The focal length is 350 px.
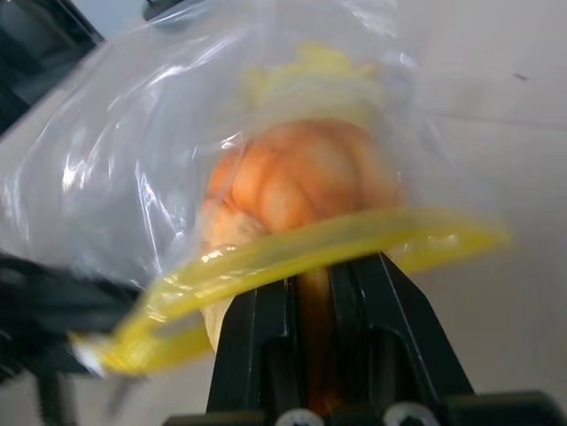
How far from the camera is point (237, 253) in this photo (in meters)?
0.071

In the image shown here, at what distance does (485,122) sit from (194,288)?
0.172 m

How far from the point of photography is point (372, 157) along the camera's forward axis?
3.44 inches

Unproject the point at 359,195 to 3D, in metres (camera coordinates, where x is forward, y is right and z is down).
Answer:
(0.078, 0.017, -0.004)

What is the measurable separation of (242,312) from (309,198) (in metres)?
0.027

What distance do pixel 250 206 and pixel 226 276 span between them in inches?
0.72

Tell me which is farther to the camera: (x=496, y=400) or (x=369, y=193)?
(x=369, y=193)

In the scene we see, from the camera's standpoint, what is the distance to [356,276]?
0.066m

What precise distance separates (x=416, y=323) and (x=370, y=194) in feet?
0.099

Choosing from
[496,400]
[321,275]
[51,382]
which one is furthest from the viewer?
[51,382]

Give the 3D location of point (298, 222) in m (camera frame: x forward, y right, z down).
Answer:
(0.073, 0.004, 0.002)

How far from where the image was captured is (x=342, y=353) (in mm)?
62

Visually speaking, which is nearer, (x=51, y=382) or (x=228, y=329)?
(x=228, y=329)

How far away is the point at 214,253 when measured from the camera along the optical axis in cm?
7.6

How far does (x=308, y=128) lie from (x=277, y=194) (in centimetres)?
2.2

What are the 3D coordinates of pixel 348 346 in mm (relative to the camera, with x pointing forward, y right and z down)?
(62, 12, 23)

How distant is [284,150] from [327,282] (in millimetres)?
33

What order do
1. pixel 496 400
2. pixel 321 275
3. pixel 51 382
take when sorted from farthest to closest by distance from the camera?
pixel 51 382, pixel 321 275, pixel 496 400

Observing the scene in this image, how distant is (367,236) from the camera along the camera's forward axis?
70mm

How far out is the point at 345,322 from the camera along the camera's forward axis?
62 mm

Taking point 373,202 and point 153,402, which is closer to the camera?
point 373,202

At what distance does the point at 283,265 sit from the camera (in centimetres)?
6.7

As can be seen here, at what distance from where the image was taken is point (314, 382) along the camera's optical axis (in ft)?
0.216
